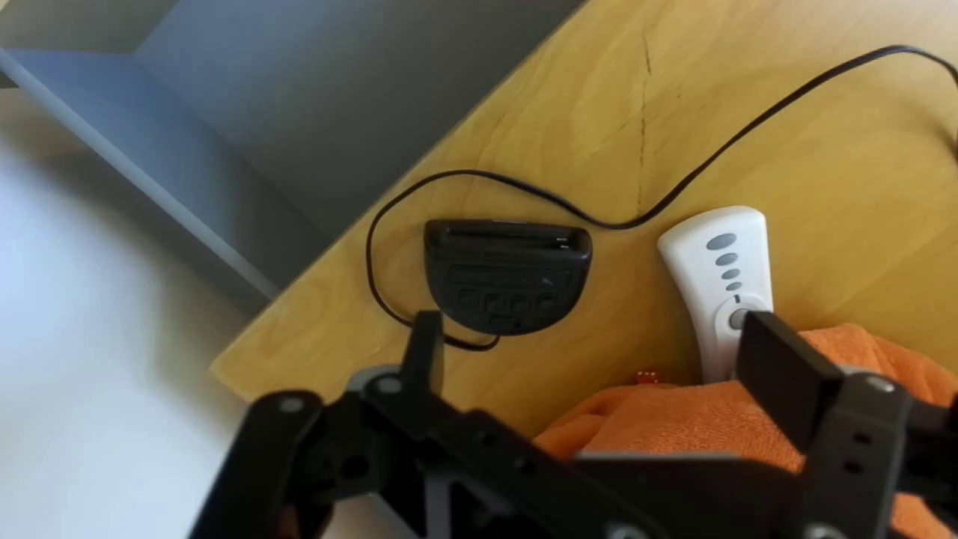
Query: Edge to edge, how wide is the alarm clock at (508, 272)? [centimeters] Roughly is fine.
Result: approximately 9 centimeters
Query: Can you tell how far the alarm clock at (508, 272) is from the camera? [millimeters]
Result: approximately 311 millimeters
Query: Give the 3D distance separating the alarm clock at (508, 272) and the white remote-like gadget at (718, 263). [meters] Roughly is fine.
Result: approximately 0.13 meters
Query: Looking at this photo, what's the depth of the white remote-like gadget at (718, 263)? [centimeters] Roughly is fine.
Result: approximately 32 centimeters
